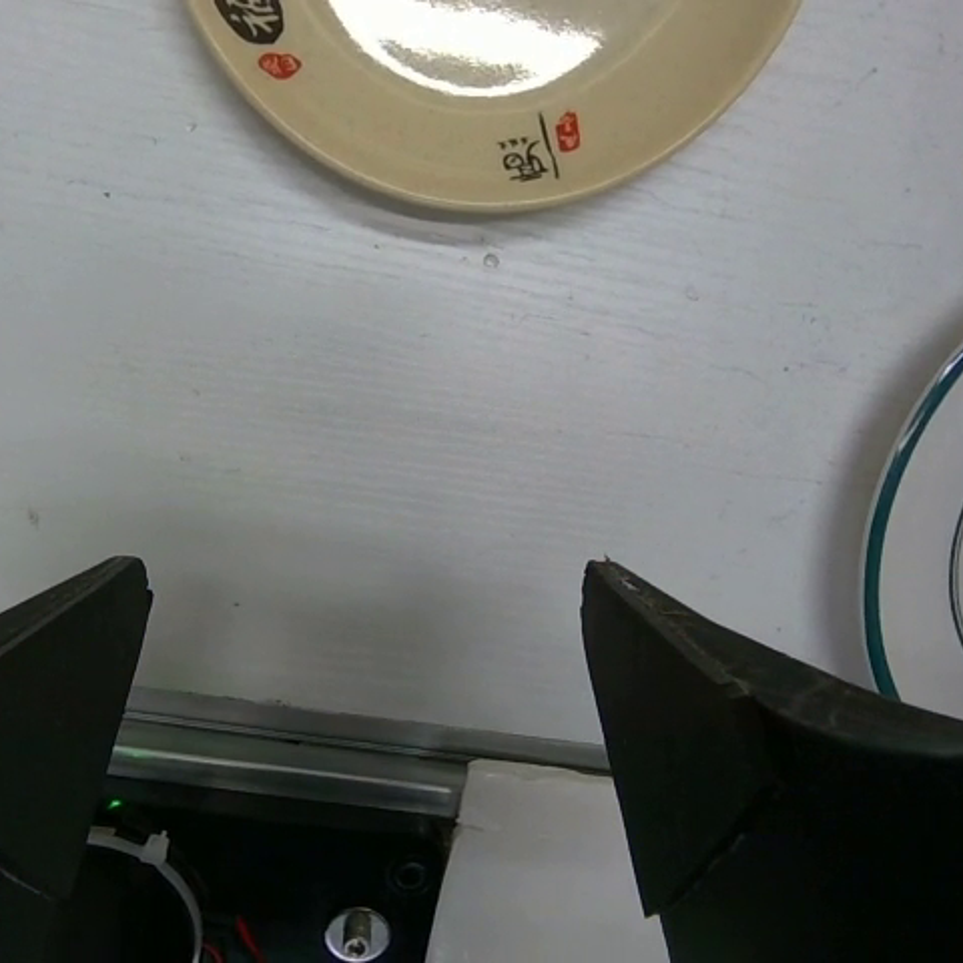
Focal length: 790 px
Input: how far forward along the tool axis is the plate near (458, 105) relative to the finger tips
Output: Estimated 11.0 centimetres.
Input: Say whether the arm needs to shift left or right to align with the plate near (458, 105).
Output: Right, that's it.
